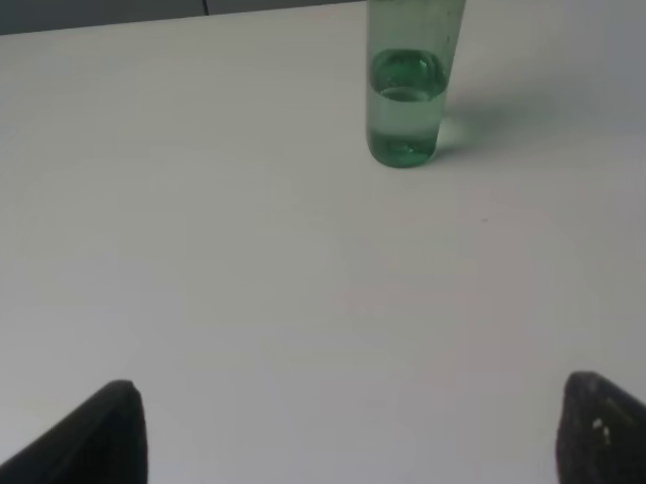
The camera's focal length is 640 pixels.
Prompt: Does the camera see the bottle near (x=409, y=88) at a greater distance than the point at (x=165, y=53)?
Response: nope

Prompt: Which sits in front relative to the camera, the point at (x=215, y=328) or the point at (x=285, y=160)? Use a full sentence.
Response: When the point at (x=215, y=328) and the point at (x=285, y=160) are compared by distance to the camera, the closer is the point at (x=215, y=328).

Prompt: For this image, determine the depth of the point at (x=70, y=309). Report lengths in millimetres. Use a full sentence.
Response: The point at (x=70, y=309) is at a depth of 440 mm.

Prompt: Is the point at (x=424, y=116) nearer than 1000 mm to the camera or not?
Response: yep

Prompt: Looking at this photo, what's the depth of the point at (x=405, y=248) in millimetres? Use a full sentence.
Response: Relative to the camera, the point at (x=405, y=248) sits at a depth of 468 mm.

Prompt: Give me the range from the camera to the point at (x=30, y=192). Report lengths in millimetres. Use a full sentence.
Response: The distance between the camera and the point at (x=30, y=192) comes out to 506 mm.

